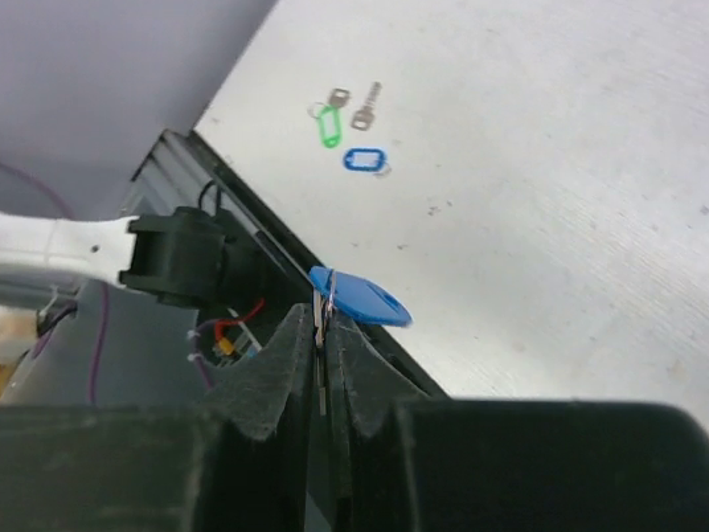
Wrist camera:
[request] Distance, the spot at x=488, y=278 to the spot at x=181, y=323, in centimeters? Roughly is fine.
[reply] 37
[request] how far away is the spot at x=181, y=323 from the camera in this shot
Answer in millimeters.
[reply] 616
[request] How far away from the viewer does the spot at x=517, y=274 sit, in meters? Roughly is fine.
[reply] 0.42
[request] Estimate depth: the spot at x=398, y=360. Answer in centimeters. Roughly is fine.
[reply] 46
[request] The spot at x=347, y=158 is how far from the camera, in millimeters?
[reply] 534
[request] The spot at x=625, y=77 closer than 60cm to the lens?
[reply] Yes
